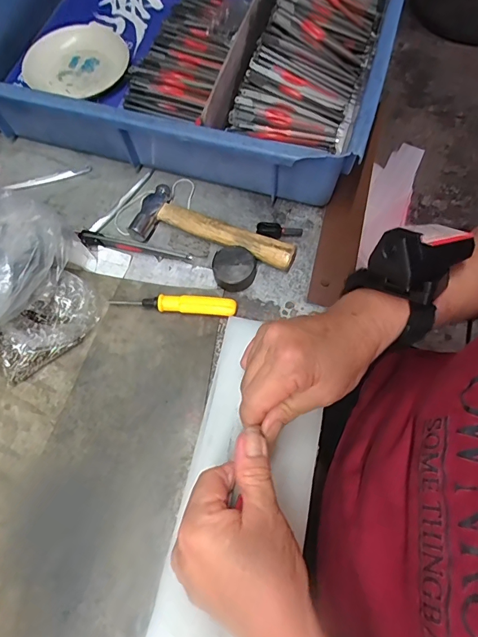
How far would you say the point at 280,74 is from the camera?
424 mm

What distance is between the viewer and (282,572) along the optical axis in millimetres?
213

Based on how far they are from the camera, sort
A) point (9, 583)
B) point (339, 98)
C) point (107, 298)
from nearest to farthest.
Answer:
point (9, 583) → point (107, 298) → point (339, 98)

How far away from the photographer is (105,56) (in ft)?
1.625

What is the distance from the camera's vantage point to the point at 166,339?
36.8 centimetres

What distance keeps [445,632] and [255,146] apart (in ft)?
1.126

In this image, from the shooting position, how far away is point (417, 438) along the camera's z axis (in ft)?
0.871

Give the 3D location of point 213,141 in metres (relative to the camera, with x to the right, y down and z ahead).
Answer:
(-0.022, -0.152, 0.355)

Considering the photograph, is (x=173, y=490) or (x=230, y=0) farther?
(x=230, y=0)

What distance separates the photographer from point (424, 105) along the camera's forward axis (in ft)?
4.709

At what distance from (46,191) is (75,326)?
6.61 inches

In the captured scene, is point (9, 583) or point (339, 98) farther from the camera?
point (339, 98)

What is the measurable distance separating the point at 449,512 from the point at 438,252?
0.152 metres

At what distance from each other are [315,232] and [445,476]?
0.250 m

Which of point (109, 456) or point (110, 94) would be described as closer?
point (109, 456)

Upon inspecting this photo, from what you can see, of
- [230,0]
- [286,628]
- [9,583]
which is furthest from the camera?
[230,0]

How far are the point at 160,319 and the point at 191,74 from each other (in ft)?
0.942

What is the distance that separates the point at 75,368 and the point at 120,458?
3.52 inches

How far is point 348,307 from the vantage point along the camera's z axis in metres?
0.284

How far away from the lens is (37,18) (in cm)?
51.2

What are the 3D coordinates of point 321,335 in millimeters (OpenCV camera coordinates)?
(52, 11, 262)

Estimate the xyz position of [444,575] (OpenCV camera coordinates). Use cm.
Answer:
(10.7, 13.4, 21.5)

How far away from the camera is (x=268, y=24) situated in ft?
1.378
